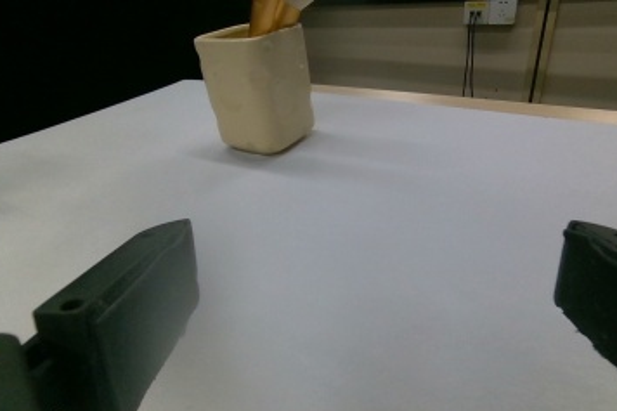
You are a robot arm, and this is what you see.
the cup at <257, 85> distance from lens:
32.6 cm
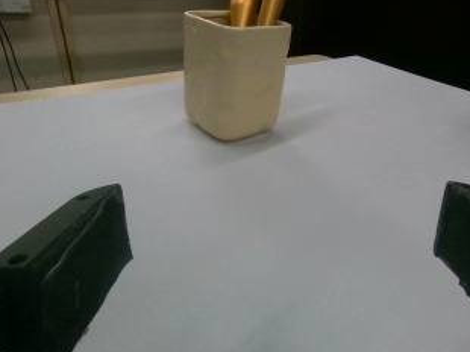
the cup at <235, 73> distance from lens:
28.7 cm
